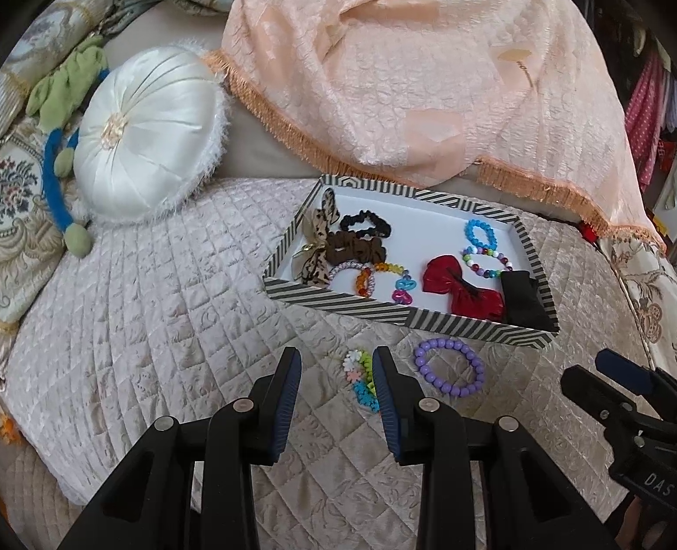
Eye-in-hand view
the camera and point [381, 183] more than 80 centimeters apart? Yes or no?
No
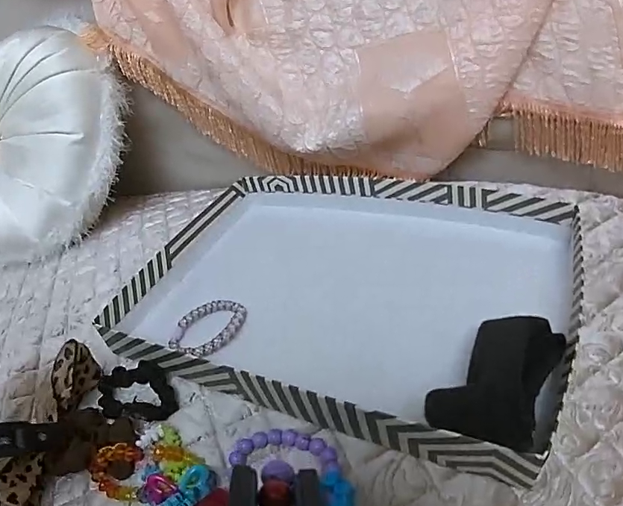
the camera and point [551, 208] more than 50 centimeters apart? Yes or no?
No
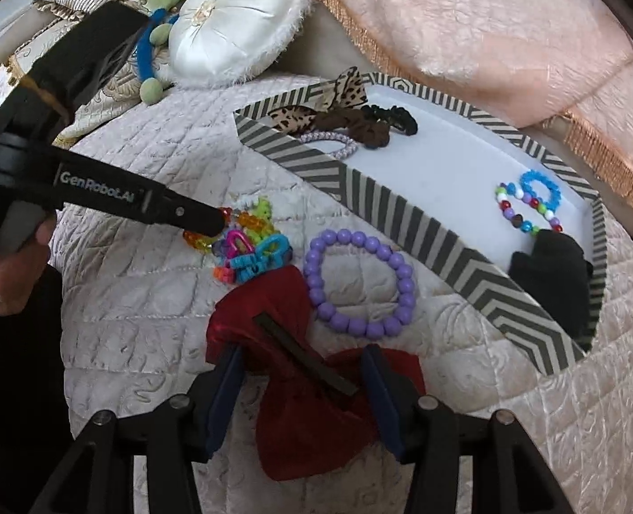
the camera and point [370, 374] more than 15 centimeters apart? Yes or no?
No
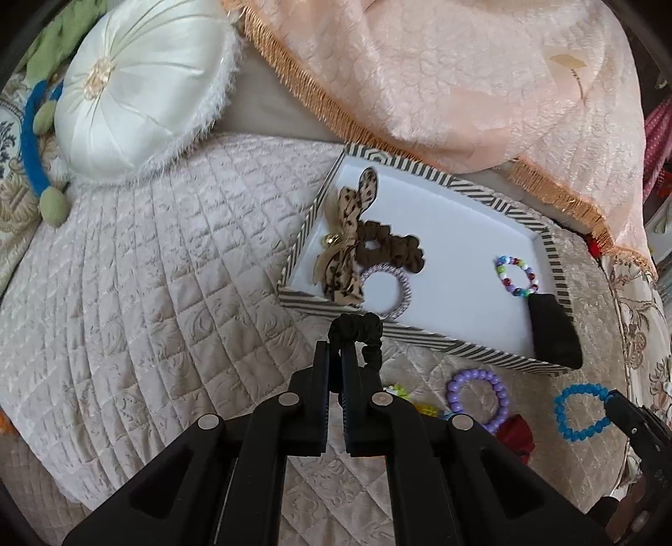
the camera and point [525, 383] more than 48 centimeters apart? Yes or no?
No
